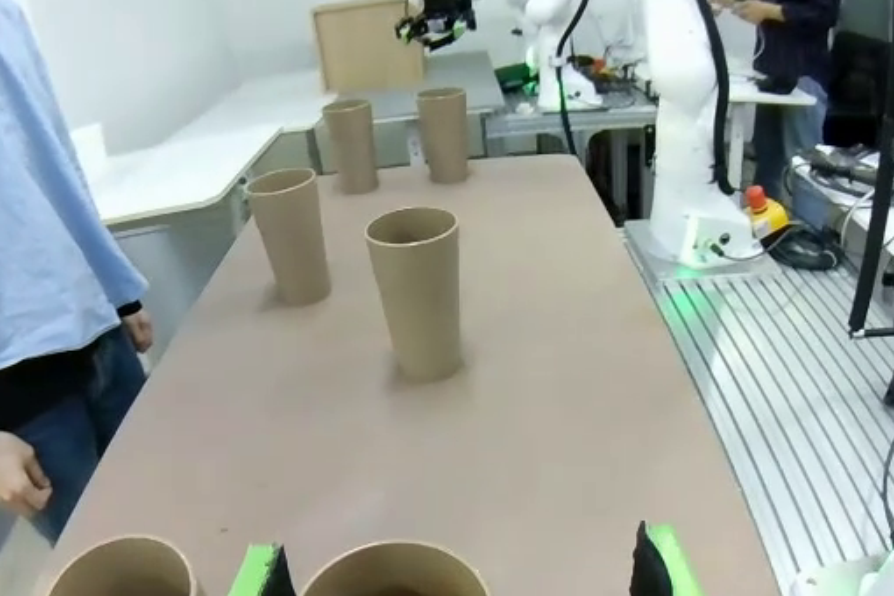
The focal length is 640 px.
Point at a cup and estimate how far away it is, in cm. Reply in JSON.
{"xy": [284, 205], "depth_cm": 72.2}
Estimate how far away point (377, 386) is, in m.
0.65
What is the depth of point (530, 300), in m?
0.74
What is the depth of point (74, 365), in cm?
77.6
